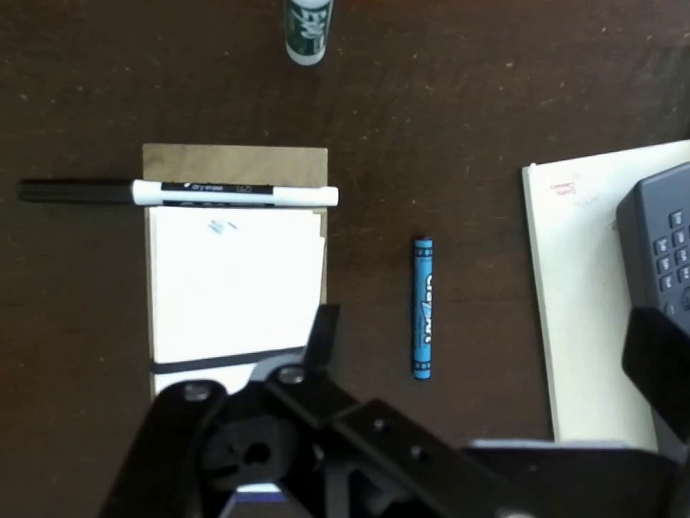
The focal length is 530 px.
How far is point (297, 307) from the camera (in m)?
0.244
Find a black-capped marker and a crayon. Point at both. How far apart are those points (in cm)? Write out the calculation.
Black-capped marker: at (235, 195), depth ≈ 23.6 cm
Crayon: at (423, 310), depth ≈ 27.1 cm
Offset in the image plane ≈ 10.3 cm
Depth offset = 27.1 - 23.6 = 3.5 cm
Straight-line distance = √(offset in the image plane² + depth offset²) = √(10.3² + 3.5²) = 10.9 cm
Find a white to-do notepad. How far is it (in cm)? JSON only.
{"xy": [235, 280], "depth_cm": 23.8}
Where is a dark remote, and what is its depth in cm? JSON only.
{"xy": [673, 244], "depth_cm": 25.6}
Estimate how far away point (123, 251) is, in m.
0.250
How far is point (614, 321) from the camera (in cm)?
28.7
